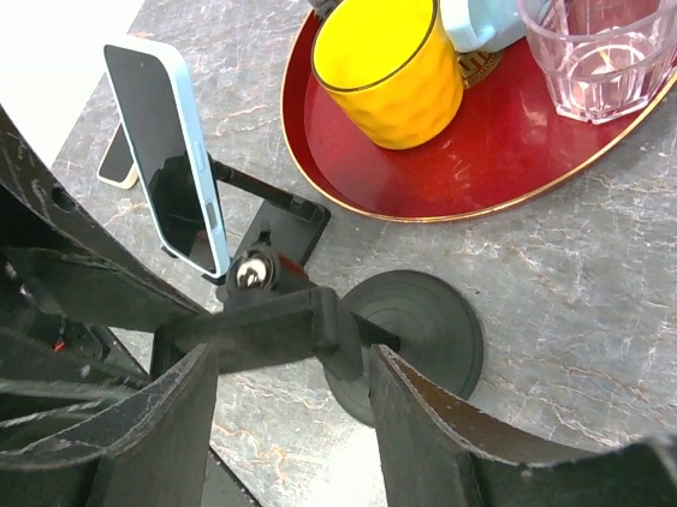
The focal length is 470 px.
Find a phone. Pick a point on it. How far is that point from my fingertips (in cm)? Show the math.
Where the fingertips would meet: pixel (293, 355), depth ≈ 14.9 cm
Phone: pixel (148, 72), depth ≈ 25.0 cm
Ahead = object depth - fingertip depth = 25.0 - 14.9 = 10.1 cm
Right of the fingertips ≈ -7.9 cm
Down from the fingertips ≈ -13.7 cm
Distance = sqrt(ahead^2 + right^2 + down^2) = sqrt(10.1^2 + (-7.9)^2 + (-13.7)^2) = 18.8 cm
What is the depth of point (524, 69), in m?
0.333
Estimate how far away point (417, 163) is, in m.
0.358
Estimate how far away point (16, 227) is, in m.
0.152
